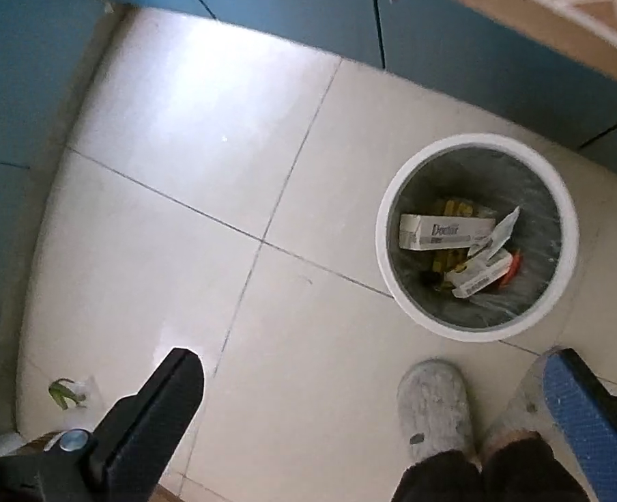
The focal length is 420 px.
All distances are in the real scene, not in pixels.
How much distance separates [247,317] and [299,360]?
0.409 feet

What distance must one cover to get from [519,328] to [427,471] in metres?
0.295

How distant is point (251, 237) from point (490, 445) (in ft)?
1.908

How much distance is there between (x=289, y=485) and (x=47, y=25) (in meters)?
1.078

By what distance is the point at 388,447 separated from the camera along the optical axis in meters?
0.719

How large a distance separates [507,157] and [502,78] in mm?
105

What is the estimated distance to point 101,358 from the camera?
87.7cm

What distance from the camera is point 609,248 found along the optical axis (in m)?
0.604

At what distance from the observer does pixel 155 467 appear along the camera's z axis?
85mm

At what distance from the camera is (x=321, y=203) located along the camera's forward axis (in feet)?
2.429

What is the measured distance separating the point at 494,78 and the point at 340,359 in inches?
20.83

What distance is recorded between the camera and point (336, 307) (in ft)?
2.416

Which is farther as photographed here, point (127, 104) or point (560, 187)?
point (127, 104)

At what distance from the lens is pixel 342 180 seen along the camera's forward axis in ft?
2.395

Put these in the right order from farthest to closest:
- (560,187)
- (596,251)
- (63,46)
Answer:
(63,46) → (596,251) → (560,187)

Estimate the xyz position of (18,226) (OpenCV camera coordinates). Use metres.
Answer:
(-0.721, -0.048, 0.847)

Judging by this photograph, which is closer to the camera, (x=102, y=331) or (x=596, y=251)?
(x=596, y=251)

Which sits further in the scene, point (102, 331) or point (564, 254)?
point (102, 331)

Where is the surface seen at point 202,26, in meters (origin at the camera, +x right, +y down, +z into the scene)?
(-0.249, -0.485, 0.808)

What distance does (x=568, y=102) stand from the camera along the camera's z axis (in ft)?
1.356

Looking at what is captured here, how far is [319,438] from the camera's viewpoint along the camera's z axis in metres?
0.750

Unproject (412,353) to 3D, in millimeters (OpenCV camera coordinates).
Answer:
(179, 181, 704)

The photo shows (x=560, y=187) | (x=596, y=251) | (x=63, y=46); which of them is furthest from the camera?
(x=63, y=46)
